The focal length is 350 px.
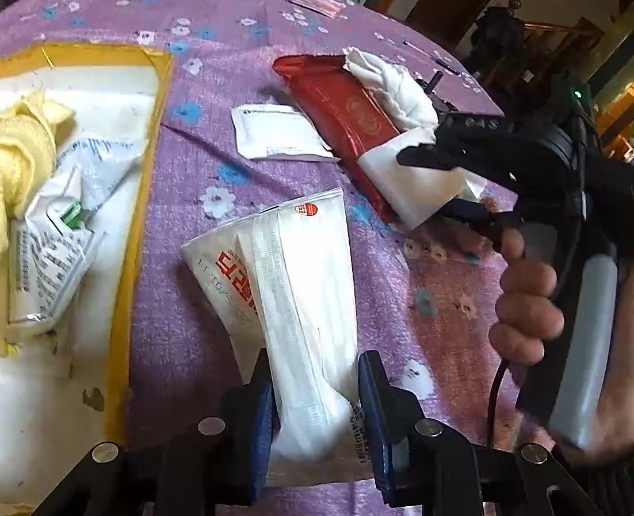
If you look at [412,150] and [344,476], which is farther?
[412,150]

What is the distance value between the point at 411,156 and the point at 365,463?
0.666 feet

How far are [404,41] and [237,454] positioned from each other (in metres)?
0.788

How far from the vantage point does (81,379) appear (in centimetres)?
12.2

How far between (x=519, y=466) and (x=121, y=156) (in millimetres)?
217

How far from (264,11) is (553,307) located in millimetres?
531

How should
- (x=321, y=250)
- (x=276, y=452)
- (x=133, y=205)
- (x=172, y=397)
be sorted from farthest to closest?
1. (x=133, y=205)
2. (x=172, y=397)
3. (x=321, y=250)
4. (x=276, y=452)

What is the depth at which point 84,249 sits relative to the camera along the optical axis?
0.362 feet

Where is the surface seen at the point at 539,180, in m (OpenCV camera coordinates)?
(0.115, -0.041, 0.154)

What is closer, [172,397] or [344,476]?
[344,476]

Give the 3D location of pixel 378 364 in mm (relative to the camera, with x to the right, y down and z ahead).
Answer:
(20, 34, 109)

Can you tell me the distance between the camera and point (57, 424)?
0.106 m

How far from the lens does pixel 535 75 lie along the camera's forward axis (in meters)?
2.691

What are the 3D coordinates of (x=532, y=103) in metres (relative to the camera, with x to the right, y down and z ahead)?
(1.776, -1.303, 2.350)

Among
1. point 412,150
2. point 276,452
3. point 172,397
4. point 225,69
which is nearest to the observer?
point 276,452

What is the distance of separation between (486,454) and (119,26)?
0.460 m

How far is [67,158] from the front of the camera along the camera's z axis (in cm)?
14.6

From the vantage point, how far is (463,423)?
0.195 m

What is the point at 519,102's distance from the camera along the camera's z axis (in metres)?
2.449

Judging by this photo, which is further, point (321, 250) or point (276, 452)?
point (321, 250)

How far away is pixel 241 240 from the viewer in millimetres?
118

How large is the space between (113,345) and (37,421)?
2.55 inches

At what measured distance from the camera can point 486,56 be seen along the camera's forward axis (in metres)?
2.693
